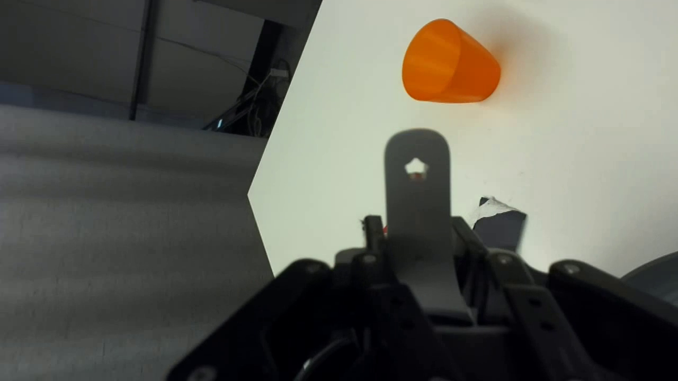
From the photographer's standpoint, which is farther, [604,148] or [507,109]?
[507,109]

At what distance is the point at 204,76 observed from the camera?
3.234 meters

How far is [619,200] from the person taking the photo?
306 mm

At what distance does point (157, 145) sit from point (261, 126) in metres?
1.336

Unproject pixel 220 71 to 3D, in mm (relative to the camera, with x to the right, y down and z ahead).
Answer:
(-996, -999, 3216)

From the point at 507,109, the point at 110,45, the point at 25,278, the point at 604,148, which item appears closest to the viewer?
the point at 604,148

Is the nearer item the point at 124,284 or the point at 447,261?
the point at 447,261

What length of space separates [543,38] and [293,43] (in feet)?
8.715

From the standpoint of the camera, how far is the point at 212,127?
3.607 metres

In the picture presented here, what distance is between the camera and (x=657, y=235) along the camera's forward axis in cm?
28.5

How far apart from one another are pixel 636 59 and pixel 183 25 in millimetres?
3183

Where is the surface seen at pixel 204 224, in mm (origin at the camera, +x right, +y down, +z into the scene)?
(-548, 133, 1568)

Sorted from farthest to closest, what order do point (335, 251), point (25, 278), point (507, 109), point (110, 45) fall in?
point (110, 45)
point (25, 278)
point (335, 251)
point (507, 109)

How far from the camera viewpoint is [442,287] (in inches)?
5.60

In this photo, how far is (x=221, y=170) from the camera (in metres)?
1.877

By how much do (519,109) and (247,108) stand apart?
3075mm

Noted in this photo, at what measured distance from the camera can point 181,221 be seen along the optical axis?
60.58 inches

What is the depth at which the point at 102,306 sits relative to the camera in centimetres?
116.6

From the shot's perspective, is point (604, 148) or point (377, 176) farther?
point (377, 176)

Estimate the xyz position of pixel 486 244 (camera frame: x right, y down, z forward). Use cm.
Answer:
(15.2, 5.5, 40.5)

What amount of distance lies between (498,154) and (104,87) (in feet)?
11.440

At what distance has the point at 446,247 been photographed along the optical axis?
142 millimetres

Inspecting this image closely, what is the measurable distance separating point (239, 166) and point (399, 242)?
1888 millimetres
